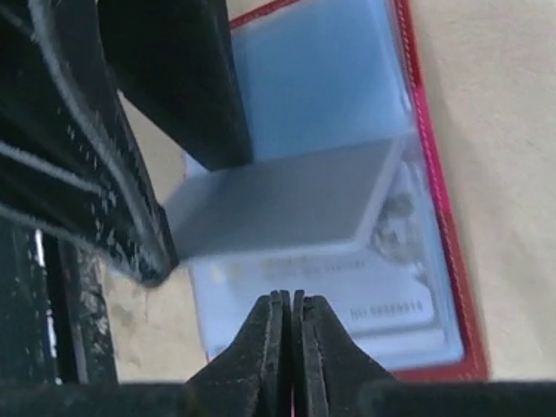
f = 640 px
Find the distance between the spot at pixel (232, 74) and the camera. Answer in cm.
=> around 22.2 cm
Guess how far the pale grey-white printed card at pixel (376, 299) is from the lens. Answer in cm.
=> around 21.9 cm
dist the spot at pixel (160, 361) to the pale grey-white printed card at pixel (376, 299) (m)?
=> around 0.114 m
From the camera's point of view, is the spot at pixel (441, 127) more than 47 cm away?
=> no
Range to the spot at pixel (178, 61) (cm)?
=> around 22.1 cm
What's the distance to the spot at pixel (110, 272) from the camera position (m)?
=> around 0.309 m
